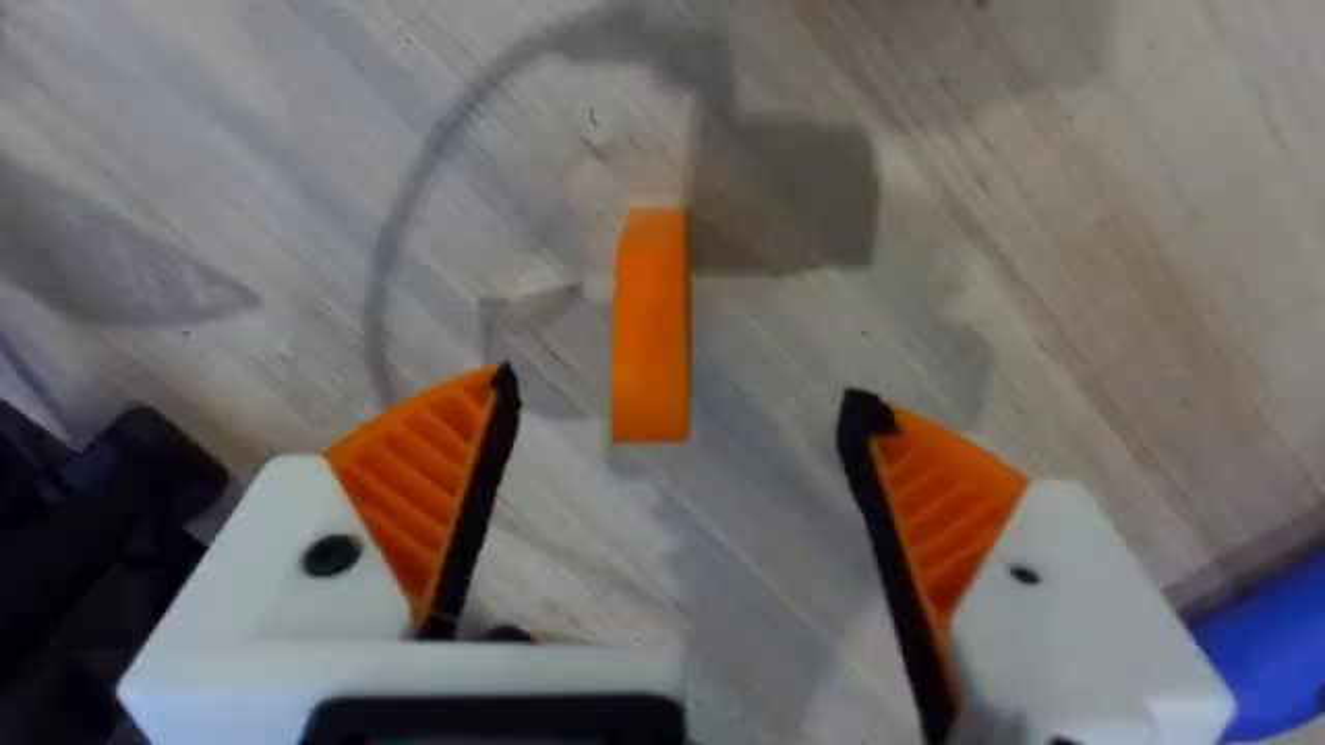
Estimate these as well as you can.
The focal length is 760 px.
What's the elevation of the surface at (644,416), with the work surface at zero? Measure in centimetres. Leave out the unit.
8.7
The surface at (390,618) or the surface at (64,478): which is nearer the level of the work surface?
surface at (64,478)
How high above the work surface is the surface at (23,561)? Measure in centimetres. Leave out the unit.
6.6
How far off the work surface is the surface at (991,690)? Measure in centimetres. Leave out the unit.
17.4
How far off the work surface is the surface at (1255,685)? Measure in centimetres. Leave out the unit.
4.0
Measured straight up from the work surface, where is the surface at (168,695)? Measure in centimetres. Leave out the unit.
18.6
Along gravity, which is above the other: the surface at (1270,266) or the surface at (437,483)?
surface at (437,483)
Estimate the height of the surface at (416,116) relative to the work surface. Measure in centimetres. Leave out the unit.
0.0
